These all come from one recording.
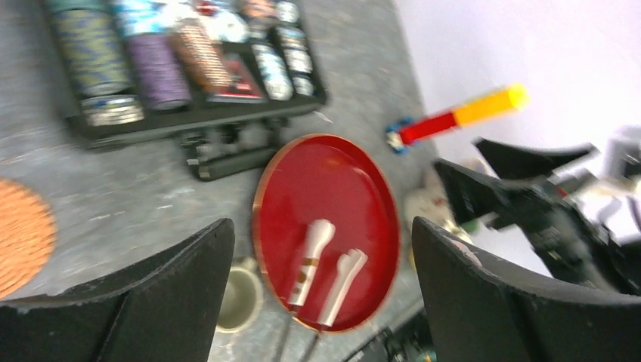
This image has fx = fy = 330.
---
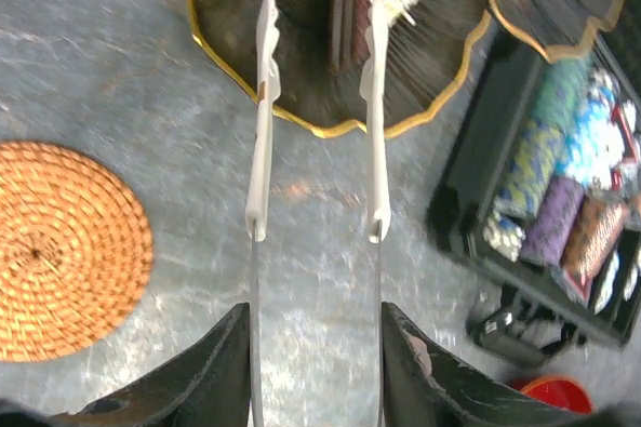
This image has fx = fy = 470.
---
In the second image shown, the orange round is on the left.
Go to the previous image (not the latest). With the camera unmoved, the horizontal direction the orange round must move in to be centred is right.
